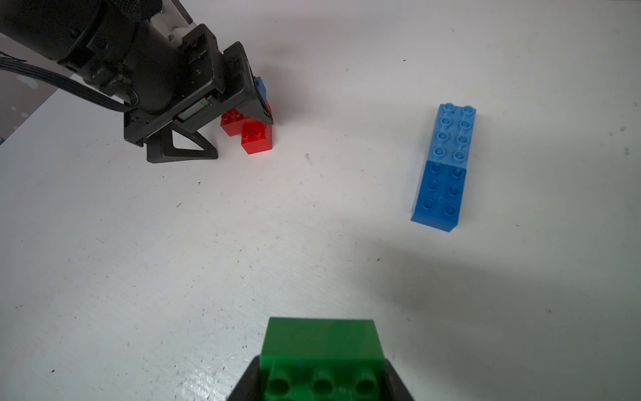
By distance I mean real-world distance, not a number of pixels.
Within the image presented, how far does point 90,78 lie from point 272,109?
0.15m

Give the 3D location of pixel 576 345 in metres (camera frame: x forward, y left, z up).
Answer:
(0.156, -0.178, -0.094)

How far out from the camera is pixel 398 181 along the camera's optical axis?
0.688 feet

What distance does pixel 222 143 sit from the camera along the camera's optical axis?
0.851ft

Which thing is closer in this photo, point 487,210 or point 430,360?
point 430,360

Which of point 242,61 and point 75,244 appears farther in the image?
point 75,244

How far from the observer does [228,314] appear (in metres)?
0.21

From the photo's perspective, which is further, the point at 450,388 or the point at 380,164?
the point at 380,164

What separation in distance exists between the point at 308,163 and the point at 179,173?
154mm

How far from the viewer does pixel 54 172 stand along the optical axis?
29.9 cm

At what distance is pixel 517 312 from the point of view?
0.17 metres

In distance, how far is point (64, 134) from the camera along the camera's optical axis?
315 millimetres

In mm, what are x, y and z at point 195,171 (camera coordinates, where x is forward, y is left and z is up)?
(256, 144, 30)

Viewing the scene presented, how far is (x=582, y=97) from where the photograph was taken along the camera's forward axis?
202 millimetres

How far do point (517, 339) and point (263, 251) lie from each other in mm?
210

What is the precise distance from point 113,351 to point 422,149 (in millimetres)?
349

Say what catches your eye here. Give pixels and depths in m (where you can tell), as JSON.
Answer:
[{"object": "green brick", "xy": [320, 343]}, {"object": "darker blue brick", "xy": [438, 194], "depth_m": 0.169}, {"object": "light blue brick", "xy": [454, 130], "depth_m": 0.187}]

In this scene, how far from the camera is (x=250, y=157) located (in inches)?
9.74
